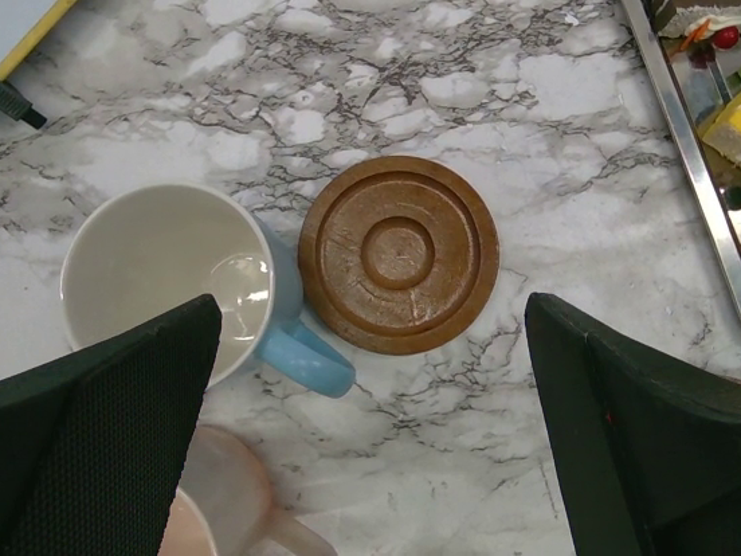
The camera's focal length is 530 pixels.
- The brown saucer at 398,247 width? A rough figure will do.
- Approximately 108 millimeters.
